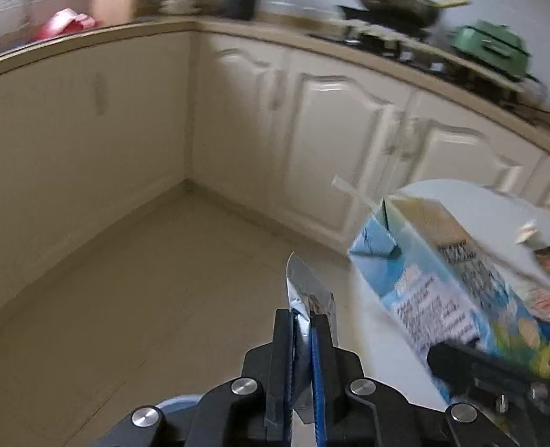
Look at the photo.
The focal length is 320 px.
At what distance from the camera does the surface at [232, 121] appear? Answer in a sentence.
By my estimate, the surface at [232, 121] is 118.5 cm from the camera.
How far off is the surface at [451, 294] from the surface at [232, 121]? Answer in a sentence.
Measured point to point, the surface at [232, 121] and the surface at [451, 294] are 115.5 cm apart.
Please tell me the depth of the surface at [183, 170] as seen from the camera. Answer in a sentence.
The photo places the surface at [183, 170] at a depth of 140.9 cm.
